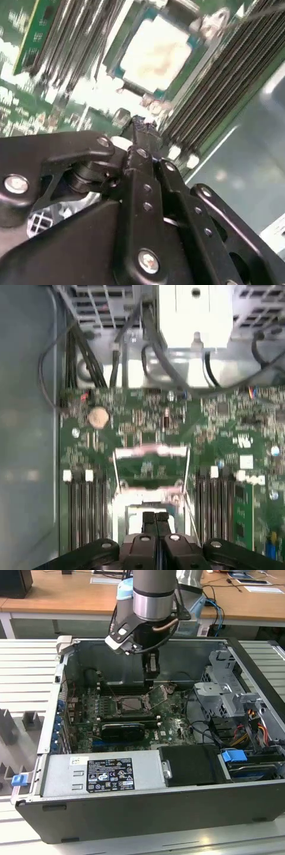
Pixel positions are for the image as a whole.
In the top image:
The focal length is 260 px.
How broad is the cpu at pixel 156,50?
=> Probably around 4.3 cm.
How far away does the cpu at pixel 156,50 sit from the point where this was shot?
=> It's 19.2 cm away.
